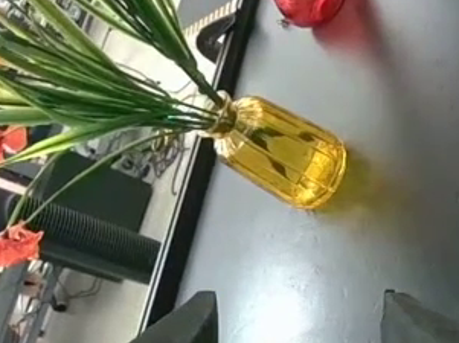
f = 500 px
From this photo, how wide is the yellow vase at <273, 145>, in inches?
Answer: About 2.3 in.
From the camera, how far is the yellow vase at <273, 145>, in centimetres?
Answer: 35.2 cm from the camera.
